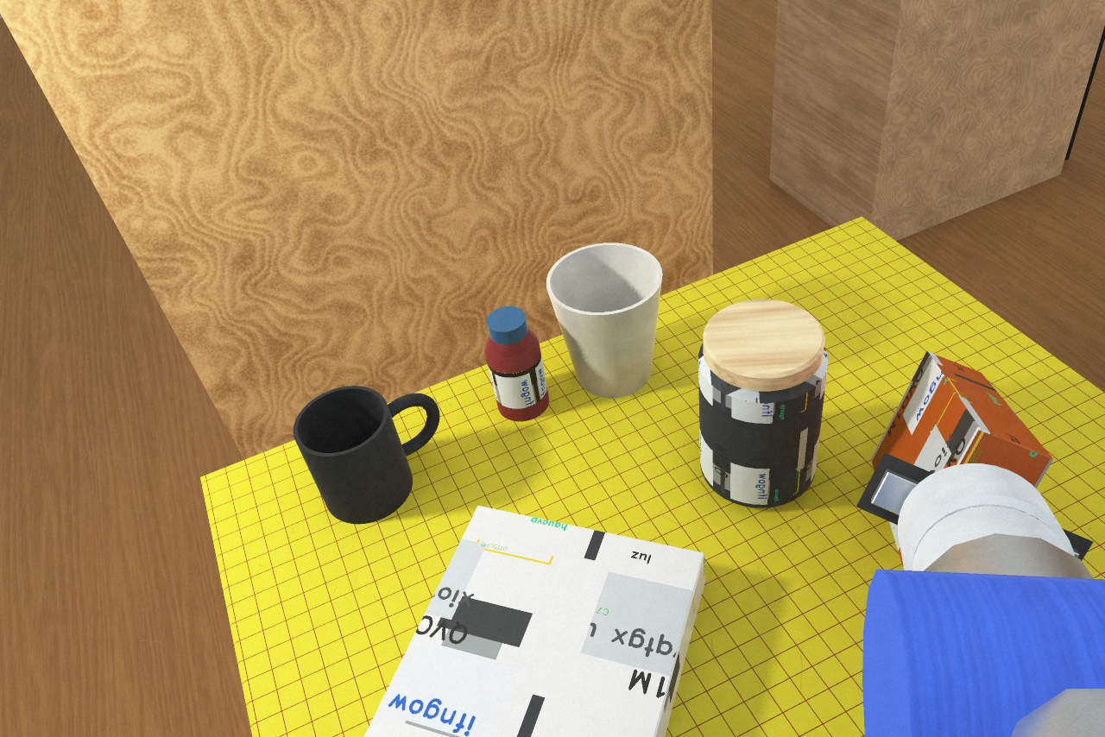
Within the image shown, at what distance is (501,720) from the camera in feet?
1.686

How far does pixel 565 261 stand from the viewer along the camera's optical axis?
0.714 meters

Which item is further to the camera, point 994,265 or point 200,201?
point 994,265

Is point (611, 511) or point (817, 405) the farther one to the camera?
point (611, 511)

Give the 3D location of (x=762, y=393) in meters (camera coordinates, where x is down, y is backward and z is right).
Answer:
(0.015, -0.560, 0.130)

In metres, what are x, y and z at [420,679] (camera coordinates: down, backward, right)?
(0.186, -0.539, -0.079)

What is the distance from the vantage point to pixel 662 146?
1.090m

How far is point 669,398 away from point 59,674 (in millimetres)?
1122

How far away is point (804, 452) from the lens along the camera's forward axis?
0.603 metres

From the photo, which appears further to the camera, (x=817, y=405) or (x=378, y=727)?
(x=817, y=405)

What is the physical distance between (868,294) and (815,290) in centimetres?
4.4

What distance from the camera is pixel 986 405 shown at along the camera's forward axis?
50.9cm

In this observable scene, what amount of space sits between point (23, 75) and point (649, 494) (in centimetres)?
326.7

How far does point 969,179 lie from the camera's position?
181.8 cm

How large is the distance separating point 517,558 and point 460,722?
11.3 cm

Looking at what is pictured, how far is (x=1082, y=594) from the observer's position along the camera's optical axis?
0.929 ft

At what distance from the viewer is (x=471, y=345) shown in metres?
1.154
